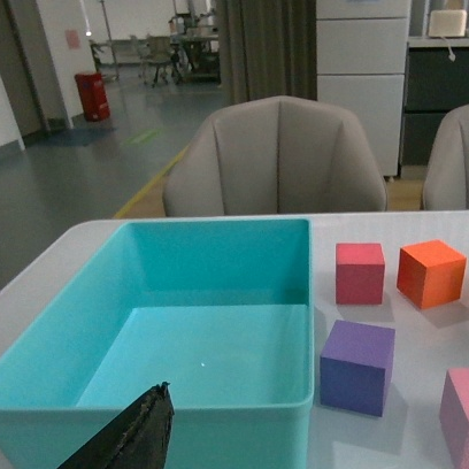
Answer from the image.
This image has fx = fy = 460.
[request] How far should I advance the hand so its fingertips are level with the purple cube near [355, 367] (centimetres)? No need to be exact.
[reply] approx. 22 centimetres
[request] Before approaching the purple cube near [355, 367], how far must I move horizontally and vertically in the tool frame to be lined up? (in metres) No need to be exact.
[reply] right: 0.04 metres and down: 0.19 metres
